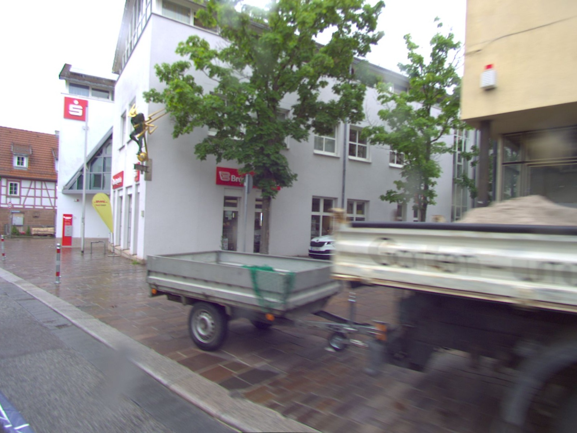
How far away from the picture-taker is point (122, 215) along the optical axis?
56.1 ft

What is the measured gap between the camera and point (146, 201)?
39.6 feet

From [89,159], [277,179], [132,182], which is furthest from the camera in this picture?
[89,159]

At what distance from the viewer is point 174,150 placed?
12.6 meters

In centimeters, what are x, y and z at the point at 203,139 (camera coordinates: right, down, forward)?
(-314, -277, 1317)

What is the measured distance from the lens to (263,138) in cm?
1075

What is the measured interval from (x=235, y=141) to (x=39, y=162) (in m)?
33.6

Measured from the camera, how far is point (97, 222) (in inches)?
844

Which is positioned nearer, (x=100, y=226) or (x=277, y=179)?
(x=277, y=179)

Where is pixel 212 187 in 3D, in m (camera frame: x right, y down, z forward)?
(-2.85, -1.06, 13.39)

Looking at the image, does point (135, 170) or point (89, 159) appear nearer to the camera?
point (135, 170)

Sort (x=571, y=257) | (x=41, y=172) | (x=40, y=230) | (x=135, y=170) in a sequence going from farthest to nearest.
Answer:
(x=41, y=172) → (x=40, y=230) → (x=135, y=170) → (x=571, y=257)

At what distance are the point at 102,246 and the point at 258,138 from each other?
47.1 ft

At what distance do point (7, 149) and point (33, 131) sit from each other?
3991 mm

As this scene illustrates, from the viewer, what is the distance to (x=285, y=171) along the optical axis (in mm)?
12255

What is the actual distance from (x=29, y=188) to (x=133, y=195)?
2833cm

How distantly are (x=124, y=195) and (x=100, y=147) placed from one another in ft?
20.2

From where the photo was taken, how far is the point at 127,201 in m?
15.3

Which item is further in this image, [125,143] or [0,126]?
[0,126]

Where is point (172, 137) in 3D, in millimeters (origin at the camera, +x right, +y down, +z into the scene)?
(-4103, -2692, 12532)

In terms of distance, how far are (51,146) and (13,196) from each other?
6918 mm

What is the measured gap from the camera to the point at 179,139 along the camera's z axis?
12651mm

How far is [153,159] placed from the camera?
1217cm
